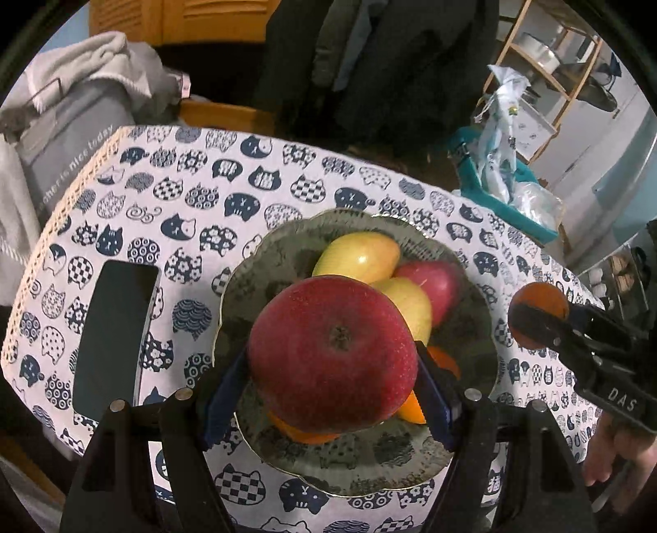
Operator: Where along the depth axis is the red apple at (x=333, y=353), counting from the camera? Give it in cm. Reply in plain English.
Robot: The red apple at (x=333, y=353) is at a depth of 7.8 cm.
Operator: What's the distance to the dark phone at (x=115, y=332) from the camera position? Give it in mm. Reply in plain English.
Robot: The dark phone at (x=115, y=332) has a depth from the camera of 163 mm.
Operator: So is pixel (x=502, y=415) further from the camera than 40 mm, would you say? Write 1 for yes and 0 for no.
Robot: 1
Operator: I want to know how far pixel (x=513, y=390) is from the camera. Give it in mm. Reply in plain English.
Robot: The z-distance from the camera to pixel (x=513, y=390) is 210 mm.
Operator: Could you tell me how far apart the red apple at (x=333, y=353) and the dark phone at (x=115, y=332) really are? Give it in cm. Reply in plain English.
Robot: Measured point to point, the red apple at (x=333, y=353) and the dark phone at (x=115, y=332) are 21.1 cm apart.
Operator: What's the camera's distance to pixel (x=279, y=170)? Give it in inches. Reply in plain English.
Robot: The camera sees pixel (x=279, y=170) at a depth of 10.9 in.
